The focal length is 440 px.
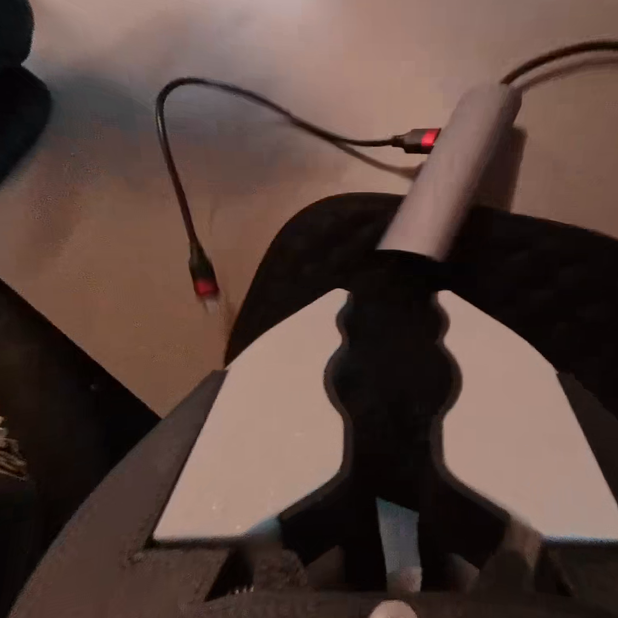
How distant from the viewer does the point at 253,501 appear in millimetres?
69

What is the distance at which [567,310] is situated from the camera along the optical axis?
15.0 cm

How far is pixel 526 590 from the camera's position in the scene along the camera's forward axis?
0.169ft

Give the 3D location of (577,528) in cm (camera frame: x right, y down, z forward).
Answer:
(3.9, 3.2, 5.7)

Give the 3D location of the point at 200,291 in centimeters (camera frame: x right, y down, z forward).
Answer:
(-5.2, -0.8, 24.0)

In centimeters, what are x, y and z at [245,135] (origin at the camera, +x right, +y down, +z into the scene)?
(-3.3, -10.1, 27.3)

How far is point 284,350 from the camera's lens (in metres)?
0.103

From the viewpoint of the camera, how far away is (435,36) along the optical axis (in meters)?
0.244

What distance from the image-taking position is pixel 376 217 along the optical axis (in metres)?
0.197

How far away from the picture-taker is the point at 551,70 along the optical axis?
0.208 metres

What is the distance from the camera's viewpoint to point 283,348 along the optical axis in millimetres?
104

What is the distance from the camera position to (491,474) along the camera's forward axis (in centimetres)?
6.7

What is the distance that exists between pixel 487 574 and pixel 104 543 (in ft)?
0.174

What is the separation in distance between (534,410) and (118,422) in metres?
0.257
